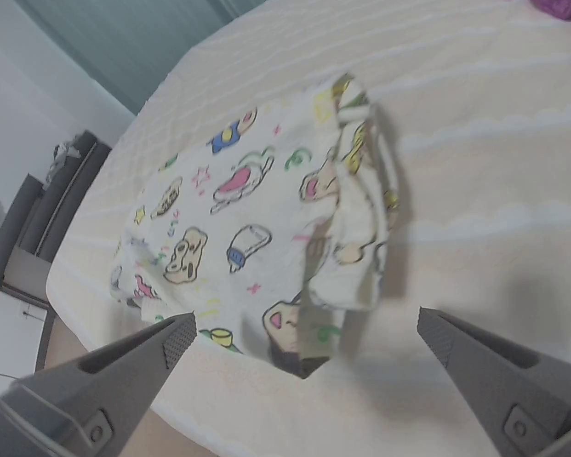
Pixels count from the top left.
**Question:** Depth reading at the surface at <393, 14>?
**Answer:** Somewhere near 25.4 cm.

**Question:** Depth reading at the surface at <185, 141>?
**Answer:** Somewhere near 39.1 cm.

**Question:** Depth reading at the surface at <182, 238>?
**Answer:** Somewhere near 19.4 cm.

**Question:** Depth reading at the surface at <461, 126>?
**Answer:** Somewhere near 14.1 cm.

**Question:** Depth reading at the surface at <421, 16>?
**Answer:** Somewhere near 21.9 cm.

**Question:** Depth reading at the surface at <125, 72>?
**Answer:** Somewhere near 156.8 cm.

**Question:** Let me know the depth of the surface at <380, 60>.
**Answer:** Depth: 21.8 cm.

